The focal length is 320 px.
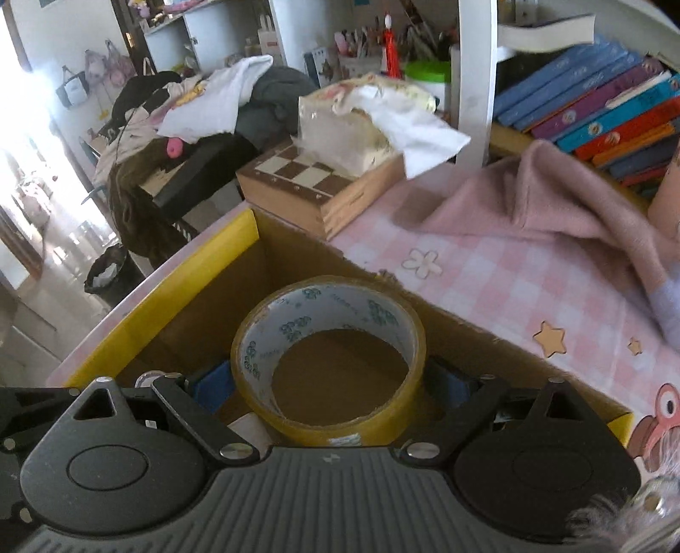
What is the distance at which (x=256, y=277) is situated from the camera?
21.9 cm

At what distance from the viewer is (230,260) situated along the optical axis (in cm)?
19.2

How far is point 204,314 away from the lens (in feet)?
0.636

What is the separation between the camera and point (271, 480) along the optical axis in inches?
1.91

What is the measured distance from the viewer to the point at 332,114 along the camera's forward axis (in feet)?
0.845

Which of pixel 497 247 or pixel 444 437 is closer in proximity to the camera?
pixel 444 437

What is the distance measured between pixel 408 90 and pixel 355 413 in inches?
12.04

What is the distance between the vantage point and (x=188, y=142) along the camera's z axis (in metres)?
0.484

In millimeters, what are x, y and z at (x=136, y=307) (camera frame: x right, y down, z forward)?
(-108, 13, 154)

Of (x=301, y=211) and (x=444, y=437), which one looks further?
(x=301, y=211)

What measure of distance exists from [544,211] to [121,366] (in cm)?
35.6

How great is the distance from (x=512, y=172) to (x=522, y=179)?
5.5cm

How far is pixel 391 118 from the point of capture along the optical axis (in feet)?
0.759

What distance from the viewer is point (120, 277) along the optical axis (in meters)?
1.065

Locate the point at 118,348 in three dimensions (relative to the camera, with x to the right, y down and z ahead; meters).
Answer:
(-0.120, 0.037, 0.149)

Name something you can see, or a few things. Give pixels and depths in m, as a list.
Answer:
- pink checked tabletop [510,272]: 0.270 m
- wooden chess box [327,187]: 0.306 m

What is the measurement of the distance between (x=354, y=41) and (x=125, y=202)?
0.552 meters

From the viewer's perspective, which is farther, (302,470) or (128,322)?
(128,322)
